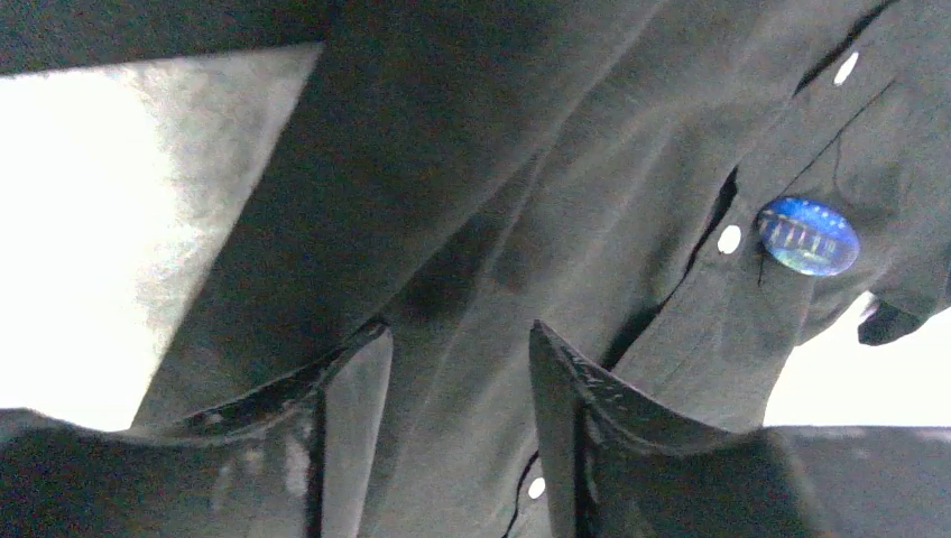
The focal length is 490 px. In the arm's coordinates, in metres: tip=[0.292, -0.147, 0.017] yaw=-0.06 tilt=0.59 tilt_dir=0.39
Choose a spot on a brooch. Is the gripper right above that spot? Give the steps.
Brooch: pixel (808, 235)
Where the gripper would land: (454, 328)
Gap right in the image ≈ 0.157 m
Gap up in the image ≈ -0.004 m
Image right, in the arm's axes = (cos(yaw), sin(yaw)) = (cos(-0.06), sin(-0.06)) = (0.998, -0.060)
Image up, in the arm's axes = (-sin(yaw), cos(yaw)) = (0.060, 0.998)
Move = gap right × image right + gap up × image up = 0.157 × (0.998, -0.060) + (-0.004) × (0.060, 0.998) = (0.156, -0.013) m
New position = tip + move = (0.292, -0.147) + (0.156, -0.013) = (0.448, -0.160) m
Distance to move = √(0.156² + (-0.013)²) = 0.157 m
Lined up (within 0.02 m)? 0.157 ≥ 0.02, so no
